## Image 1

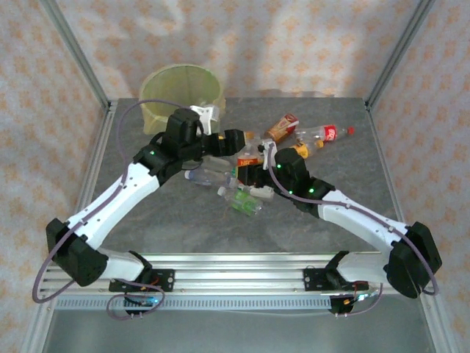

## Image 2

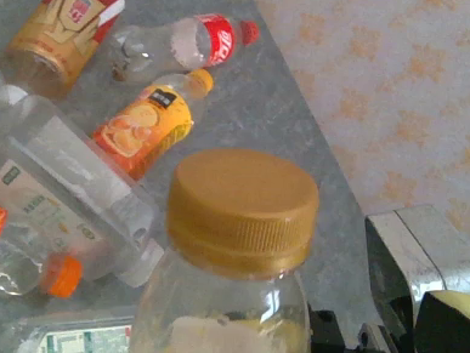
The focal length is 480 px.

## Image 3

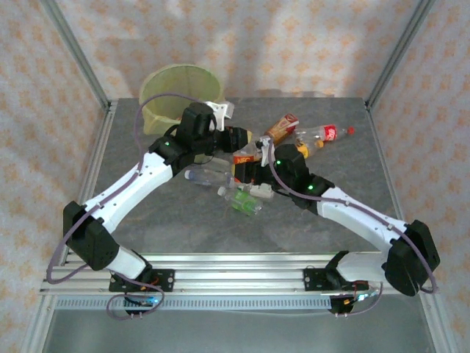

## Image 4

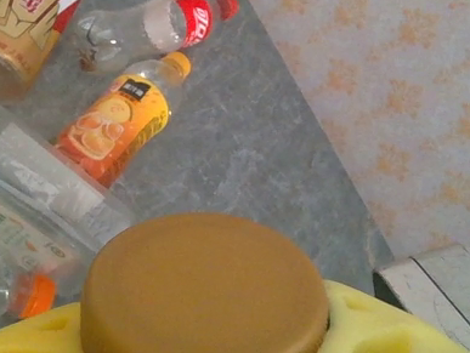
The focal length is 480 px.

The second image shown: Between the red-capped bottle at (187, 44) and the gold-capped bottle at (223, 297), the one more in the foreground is the gold-capped bottle.
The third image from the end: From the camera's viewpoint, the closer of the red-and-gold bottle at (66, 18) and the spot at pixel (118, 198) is the spot at pixel (118, 198).
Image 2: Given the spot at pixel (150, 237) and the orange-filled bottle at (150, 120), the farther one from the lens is the orange-filled bottle at (150, 120).
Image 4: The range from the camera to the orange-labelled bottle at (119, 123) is 386 millimeters.
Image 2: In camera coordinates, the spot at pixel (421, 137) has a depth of 699 millimeters.
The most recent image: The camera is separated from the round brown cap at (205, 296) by 75 millimeters.
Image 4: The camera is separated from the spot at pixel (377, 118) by 698 millimeters.
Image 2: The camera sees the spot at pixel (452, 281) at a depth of 139 millimeters.
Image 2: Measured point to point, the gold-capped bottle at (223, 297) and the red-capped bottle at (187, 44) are 435 millimeters apart.
